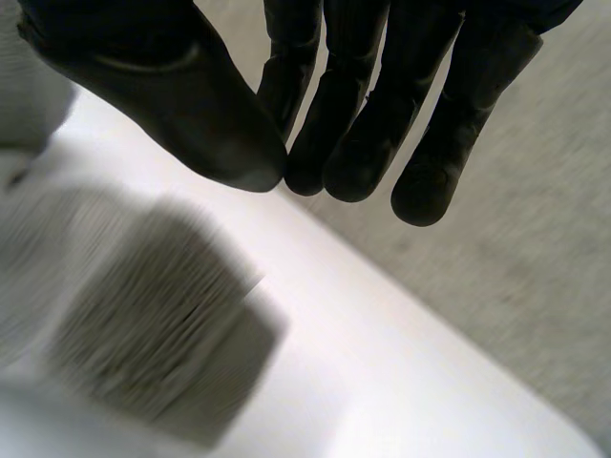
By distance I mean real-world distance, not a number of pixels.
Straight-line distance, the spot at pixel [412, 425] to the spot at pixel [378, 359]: 0.09 meters.
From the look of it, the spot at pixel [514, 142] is 0.64 meters from the camera.
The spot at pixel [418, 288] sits 0.73 meters from the camera.
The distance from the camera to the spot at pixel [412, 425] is 0.38 meters.
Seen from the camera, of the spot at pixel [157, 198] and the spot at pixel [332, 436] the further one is the spot at pixel [157, 198].
